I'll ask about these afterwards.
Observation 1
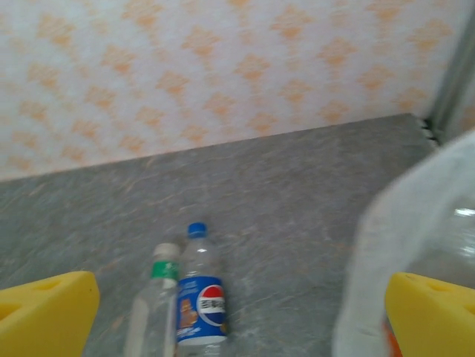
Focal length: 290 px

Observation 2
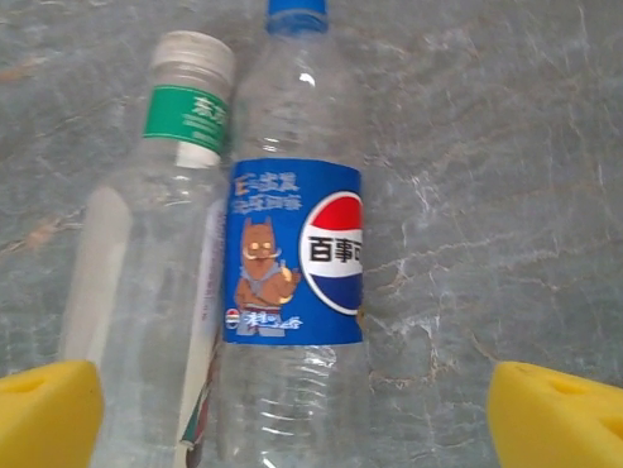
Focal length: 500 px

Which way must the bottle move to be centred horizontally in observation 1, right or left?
right
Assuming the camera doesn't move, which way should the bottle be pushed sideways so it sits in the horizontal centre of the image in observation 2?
right
